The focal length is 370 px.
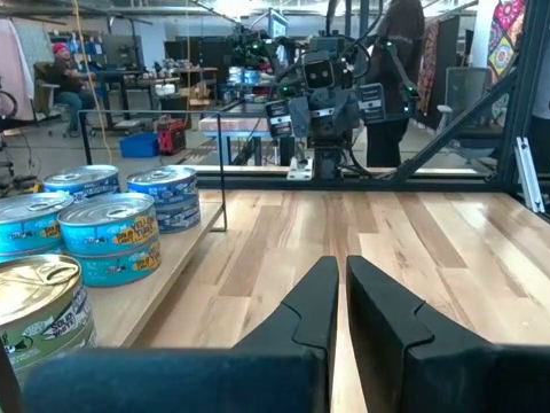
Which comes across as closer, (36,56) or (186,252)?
(186,252)

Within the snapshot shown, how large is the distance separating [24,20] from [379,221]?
15.070ft

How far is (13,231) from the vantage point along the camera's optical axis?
0.355 meters

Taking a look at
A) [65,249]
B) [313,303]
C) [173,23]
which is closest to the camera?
[313,303]

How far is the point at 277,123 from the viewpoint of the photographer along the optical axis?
59.0cm

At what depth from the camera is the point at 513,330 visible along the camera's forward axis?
336 millimetres

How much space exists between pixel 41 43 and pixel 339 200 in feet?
14.483

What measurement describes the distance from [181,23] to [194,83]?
1.857ft

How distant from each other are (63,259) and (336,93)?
1.412 ft

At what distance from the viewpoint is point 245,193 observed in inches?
29.60

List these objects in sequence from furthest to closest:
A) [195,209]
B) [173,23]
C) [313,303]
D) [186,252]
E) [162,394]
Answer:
[173,23] > [195,209] > [186,252] > [313,303] > [162,394]

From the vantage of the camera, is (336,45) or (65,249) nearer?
(65,249)

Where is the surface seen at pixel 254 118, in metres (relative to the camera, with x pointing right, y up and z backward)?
(-0.103, 0.470, -2.018)

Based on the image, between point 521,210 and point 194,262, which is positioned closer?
point 194,262

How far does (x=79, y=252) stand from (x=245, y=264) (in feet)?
0.639

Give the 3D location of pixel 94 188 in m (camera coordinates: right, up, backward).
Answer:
(-0.217, 0.021, -0.471)

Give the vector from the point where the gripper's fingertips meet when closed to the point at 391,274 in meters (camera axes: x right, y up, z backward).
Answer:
(0.122, -0.064, -0.336)

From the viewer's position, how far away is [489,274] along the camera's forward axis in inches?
17.01

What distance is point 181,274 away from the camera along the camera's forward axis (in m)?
0.467

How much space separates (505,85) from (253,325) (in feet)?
2.112

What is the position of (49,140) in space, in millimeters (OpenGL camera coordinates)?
(-2307, 678, -4045)

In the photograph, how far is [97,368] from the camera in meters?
0.037

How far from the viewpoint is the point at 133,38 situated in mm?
3834

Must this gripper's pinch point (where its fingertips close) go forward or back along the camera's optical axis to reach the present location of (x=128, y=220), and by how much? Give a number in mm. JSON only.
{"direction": "forward", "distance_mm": 247}

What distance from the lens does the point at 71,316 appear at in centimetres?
24.5

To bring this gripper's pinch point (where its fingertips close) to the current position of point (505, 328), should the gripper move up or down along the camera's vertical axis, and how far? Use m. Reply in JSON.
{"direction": "down", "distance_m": 0.100}

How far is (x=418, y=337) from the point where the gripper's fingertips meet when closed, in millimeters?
49
